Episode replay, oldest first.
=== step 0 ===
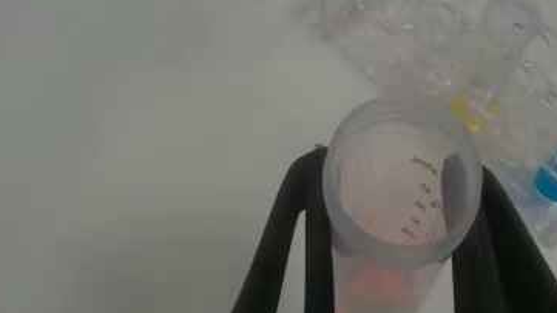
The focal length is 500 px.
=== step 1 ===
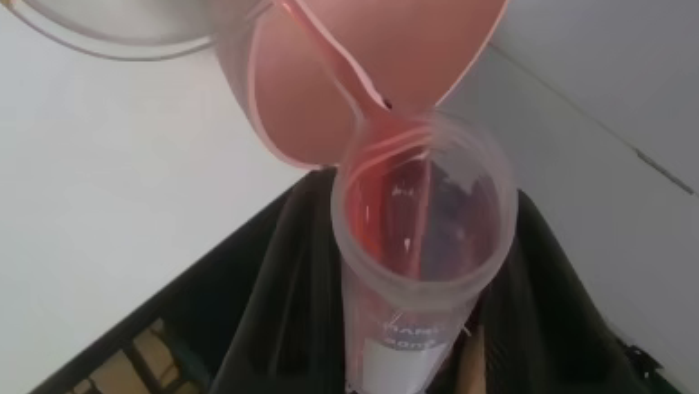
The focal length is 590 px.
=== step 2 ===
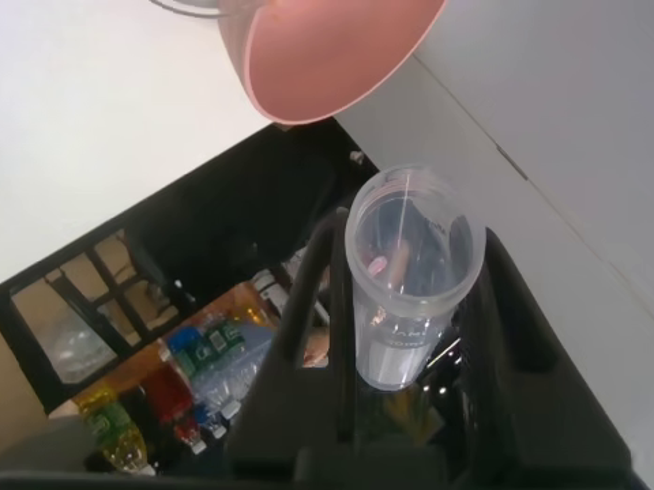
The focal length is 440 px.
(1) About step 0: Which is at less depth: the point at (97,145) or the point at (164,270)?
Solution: The point at (164,270) is closest.
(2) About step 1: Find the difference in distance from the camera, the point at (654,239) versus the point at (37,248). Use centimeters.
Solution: 15.8 centimeters behind.
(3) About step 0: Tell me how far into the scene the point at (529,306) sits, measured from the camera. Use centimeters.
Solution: Approximately 7.8 centimeters.
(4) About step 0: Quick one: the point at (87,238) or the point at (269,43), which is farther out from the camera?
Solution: I'd go with the point at (269,43).
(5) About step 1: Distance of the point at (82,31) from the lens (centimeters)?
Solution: The camera is 22.3 centimeters from the point at (82,31).
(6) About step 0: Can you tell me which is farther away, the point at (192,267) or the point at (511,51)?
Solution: My answer is the point at (192,267).
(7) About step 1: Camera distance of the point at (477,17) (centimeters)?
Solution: It's roughly 29.2 centimeters from the lens.
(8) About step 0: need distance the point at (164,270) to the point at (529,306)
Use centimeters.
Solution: Close to 29.4 centimeters.
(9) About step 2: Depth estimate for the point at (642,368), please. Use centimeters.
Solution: Looks like 42.5 centimeters.
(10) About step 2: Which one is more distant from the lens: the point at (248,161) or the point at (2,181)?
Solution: It's the point at (248,161).
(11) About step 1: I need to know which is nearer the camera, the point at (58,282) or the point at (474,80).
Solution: That's the point at (58,282).
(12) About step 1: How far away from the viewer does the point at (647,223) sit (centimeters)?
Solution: Roughly 43.9 centimeters.
